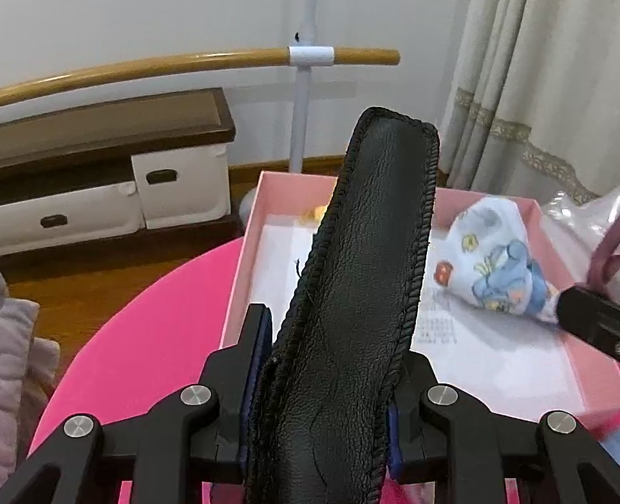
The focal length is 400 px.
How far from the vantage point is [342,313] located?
0.101 meters

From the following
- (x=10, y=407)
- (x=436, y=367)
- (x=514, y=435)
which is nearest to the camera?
(x=514, y=435)

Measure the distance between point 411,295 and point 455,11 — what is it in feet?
5.432

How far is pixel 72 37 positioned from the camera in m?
0.993

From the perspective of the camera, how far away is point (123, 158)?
1.076 meters

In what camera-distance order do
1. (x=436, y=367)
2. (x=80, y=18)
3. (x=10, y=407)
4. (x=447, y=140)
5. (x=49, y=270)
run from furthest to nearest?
(x=447, y=140) → (x=49, y=270) → (x=80, y=18) → (x=10, y=407) → (x=436, y=367)

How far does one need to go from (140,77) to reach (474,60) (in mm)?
1150

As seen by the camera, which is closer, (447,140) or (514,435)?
(514,435)

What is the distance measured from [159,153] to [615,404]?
1.120m

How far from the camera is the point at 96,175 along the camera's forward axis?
1050 millimetres

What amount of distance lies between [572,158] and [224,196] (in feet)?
3.617

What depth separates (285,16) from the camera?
1.191 metres

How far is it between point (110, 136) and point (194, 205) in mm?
345

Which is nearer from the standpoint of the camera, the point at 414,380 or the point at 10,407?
the point at 414,380

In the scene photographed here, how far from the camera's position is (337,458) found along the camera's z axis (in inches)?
3.14

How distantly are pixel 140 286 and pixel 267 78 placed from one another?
827mm

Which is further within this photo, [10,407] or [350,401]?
[10,407]

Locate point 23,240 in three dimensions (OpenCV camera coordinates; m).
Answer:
(-0.922, -0.017, 1.067)

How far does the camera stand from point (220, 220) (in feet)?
4.318

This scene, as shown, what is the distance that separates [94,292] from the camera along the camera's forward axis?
1169 mm

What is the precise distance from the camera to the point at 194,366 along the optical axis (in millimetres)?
282

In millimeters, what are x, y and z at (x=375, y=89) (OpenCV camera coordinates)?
(261, -641, 1509)

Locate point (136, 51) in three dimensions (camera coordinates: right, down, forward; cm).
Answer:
(-57.0, -63.9, 111.0)
